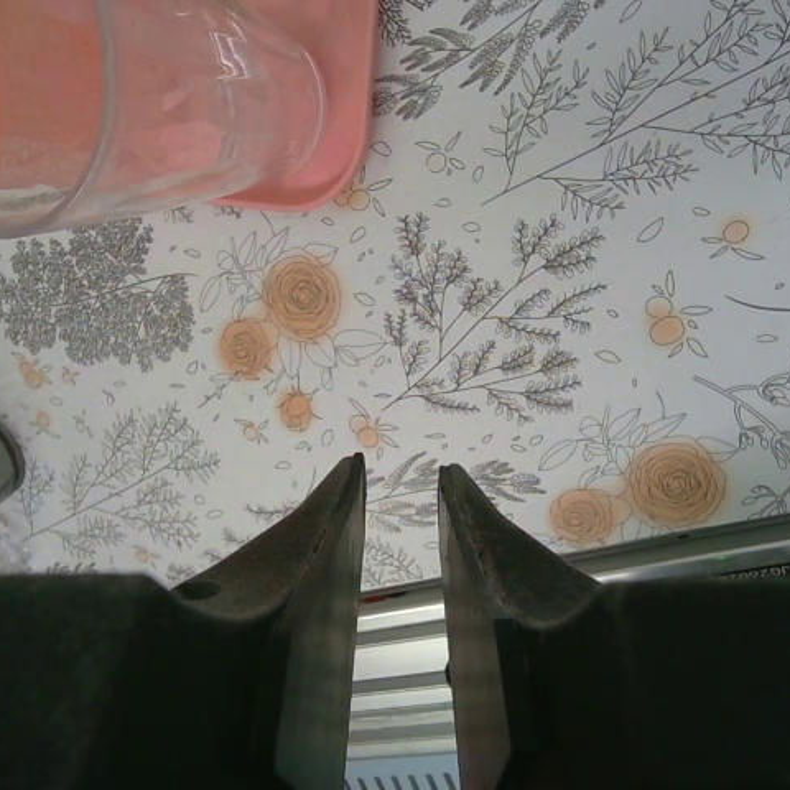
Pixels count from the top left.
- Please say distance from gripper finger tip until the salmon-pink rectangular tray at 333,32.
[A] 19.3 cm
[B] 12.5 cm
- [A]
